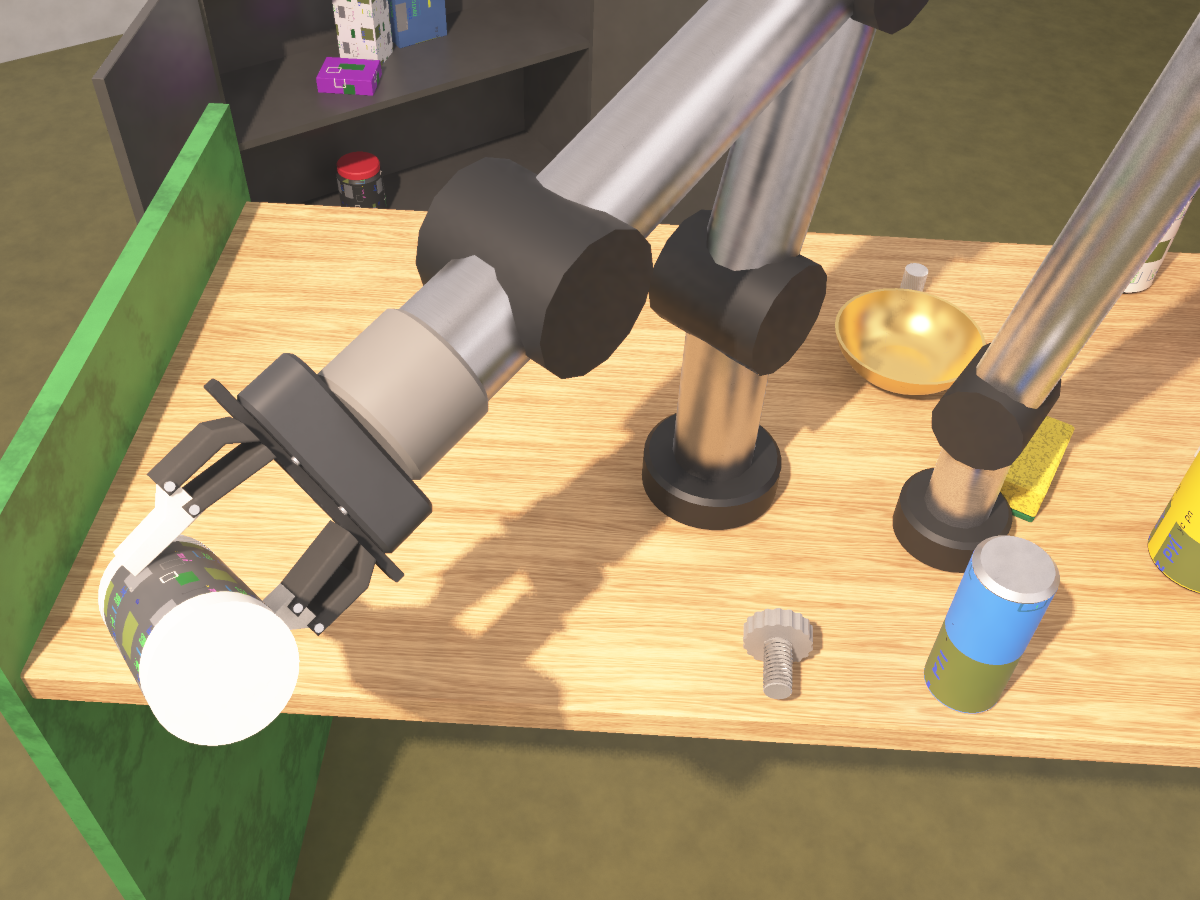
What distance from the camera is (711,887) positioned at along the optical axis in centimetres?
151.9

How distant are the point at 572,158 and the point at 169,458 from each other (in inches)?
9.57

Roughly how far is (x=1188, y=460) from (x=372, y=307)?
2.403ft

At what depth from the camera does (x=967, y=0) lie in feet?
11.525

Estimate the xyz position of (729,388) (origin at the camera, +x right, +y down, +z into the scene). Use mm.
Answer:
(92, -44, 795)

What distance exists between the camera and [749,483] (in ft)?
2.834

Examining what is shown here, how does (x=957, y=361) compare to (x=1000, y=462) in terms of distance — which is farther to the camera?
(x=957, y=361)

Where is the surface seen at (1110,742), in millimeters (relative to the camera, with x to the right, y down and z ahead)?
(346, 198, 759)

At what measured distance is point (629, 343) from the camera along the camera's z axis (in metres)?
1.029

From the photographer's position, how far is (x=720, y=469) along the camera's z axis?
85.5 cm

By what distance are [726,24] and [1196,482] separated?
488 mm

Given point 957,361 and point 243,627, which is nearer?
point 243,627

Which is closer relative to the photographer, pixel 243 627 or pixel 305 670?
pixel 243 627

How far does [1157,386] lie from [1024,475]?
22.9 cm

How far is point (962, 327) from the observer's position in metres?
1.013

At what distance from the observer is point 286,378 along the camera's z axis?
50.9 cm

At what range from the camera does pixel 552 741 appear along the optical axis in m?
1.665
